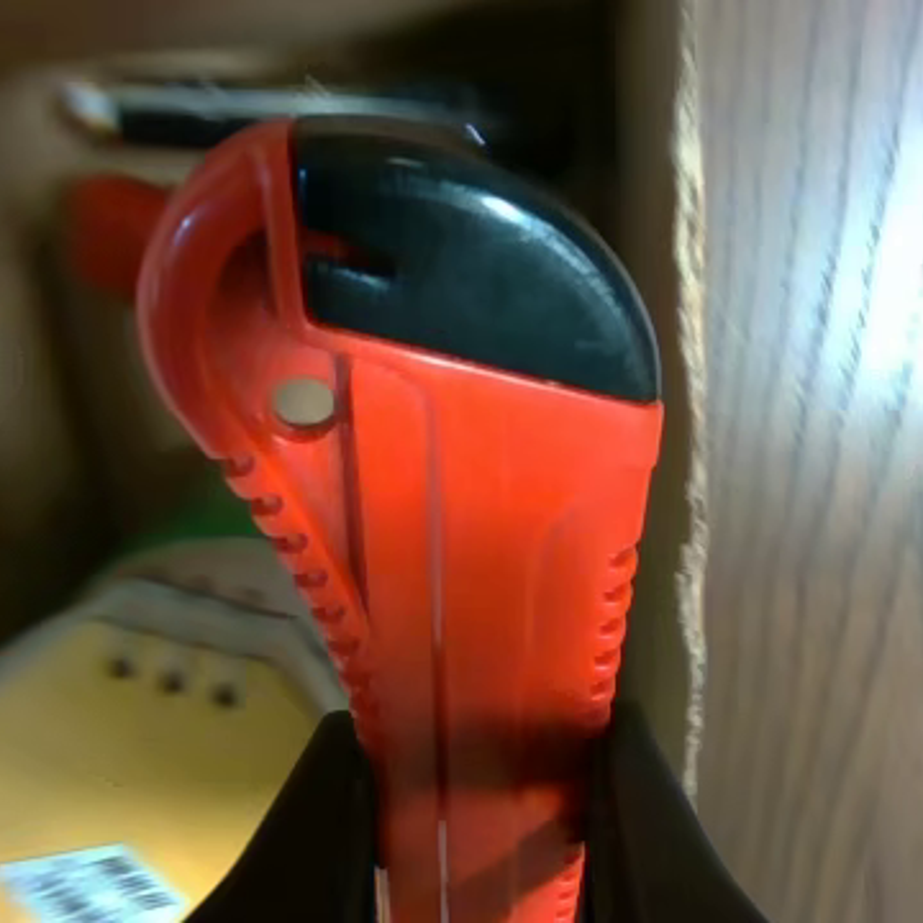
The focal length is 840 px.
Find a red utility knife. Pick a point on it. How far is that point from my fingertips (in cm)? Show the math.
Where the fingertips would meet: at (447, 756), depth: about 9.5 cm
Red utility knife: at (357, 267), depth: about 5.9 cm
Forward = object depth - fingertip depth = 5.9 - 9.5 = -3.6 cm
Right of the fingertips: about -0.6 cm
Down from the fingertips: about -4.7 cm
Total distance = sqrt(forward^2 + right^2 + down^2) = sqrt((-3.6)^2 + (-0.6)^2 + (-4.7)^2) = 6.0 cm
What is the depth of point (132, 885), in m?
0.138
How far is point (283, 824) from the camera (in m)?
0.067
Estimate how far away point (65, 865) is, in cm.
13.9
